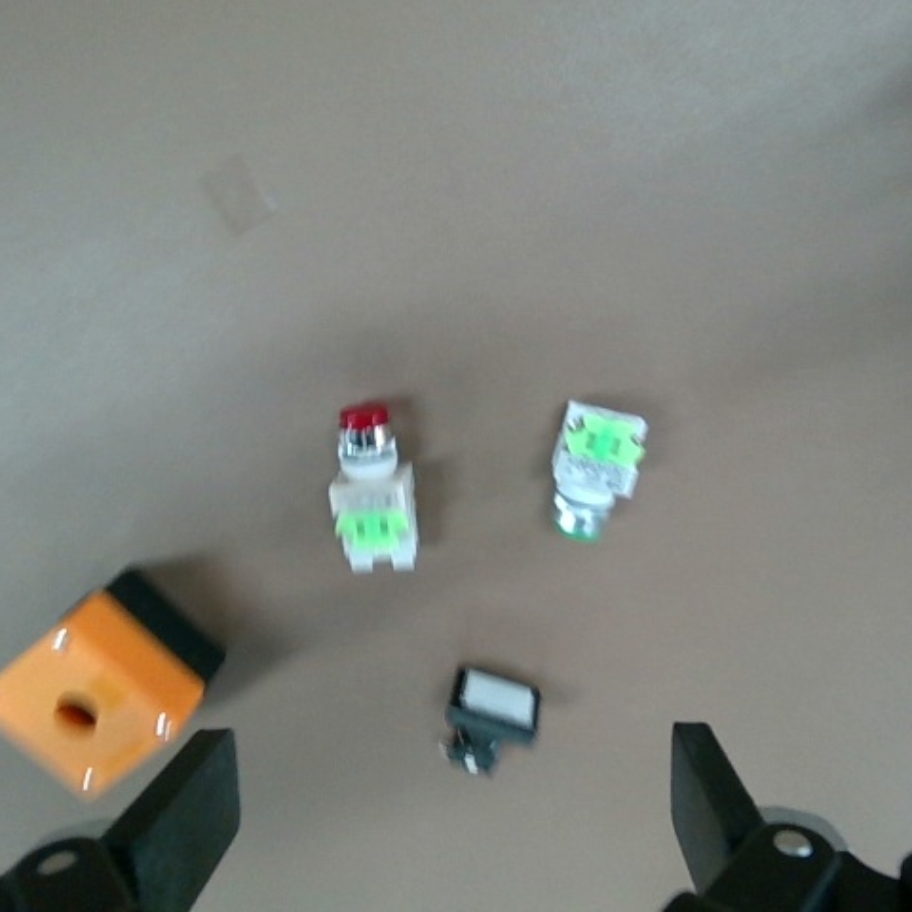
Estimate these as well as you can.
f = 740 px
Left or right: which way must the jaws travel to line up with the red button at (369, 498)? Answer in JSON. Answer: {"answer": "left"}
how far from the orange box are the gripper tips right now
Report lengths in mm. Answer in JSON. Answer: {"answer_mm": 272}
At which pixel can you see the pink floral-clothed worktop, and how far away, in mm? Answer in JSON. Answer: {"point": null, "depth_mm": null}
